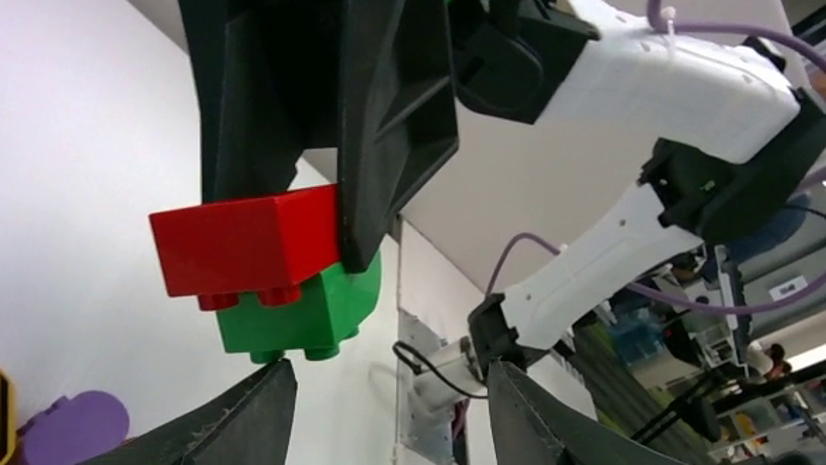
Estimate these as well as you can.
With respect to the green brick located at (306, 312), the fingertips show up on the right side of the frame.
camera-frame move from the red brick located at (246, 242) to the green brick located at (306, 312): 1.0cm right, 1.5cm down and 1.6cm forward
